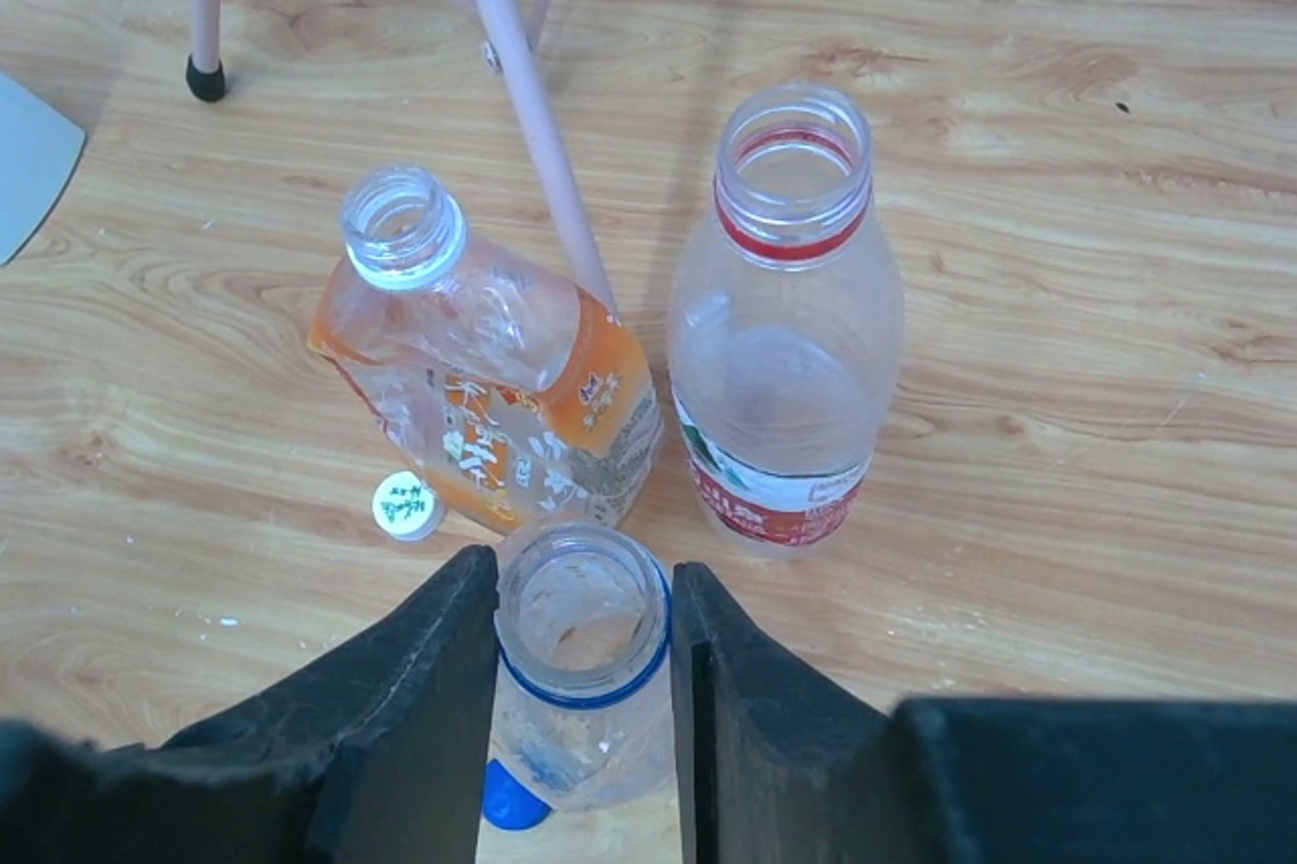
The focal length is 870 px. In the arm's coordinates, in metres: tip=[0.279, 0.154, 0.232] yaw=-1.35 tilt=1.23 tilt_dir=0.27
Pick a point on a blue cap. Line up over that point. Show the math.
Blue cap: pixel (510, 810)
Where the gripper would land: (583, 571)
Offset right in the picture ≈ -0.066 m
Offset up in the picture ≈ -0.044 m
Picture right, in the arm's axes = (cos(yaw), sin(yaw)) = (cos(-1.35), sin(-1.35)) = (0.219, -0.976)
Picture up, in the arm's axes = (-sin(yaw), cos(yaw)) = (0.976, 0.219)
Move = offset right × picture right + offset up × picture up = -0.066 × (0.219, -0.976) + (-0.044) × (0.976, 0.219) = (-0.057, 0.055) m
Target = tip + move = (0.279, 0.154) + (-0.057, 0.055) = (0.222, 0.209) m
Length of the move = √((-0.057)² + 0.055²) = 0.079 m
Lined up to begin with (within 0.02 m)? 0.079 ≥ 0.02, so no
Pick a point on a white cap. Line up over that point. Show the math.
White cap: pixel (409, 510)
Where the gripper would land: (583, 571)
Offset right in the picture ≈ -0.117 m
Offset up in the picture ≈ 0.078 m
Picture right, in the arm's axes = (cos(yaw), sin(yaw)) = (cos(-1.35), sin(-1.35)) = (0.219, -0.976)
Picture up, in the arm's axes = (-sin(yaw), cos(yaw)) = (0.976, 0.219)
Move = offset right × picture right + offset up × picture up = -0.117 × (0.219, -0.976) + 0.078 × (0.976, 0.219) = (0.051, 0.131) m
Target = tip + move = (0.279, 0.154) + (0.051, 0.131) = (0.330, 0.285) m
Length of the move = √(0.051² + 0.131²) = 0.141 m
Lined up to begin with (within 0.02 m)? 0.141 ≥ 0.02, so no
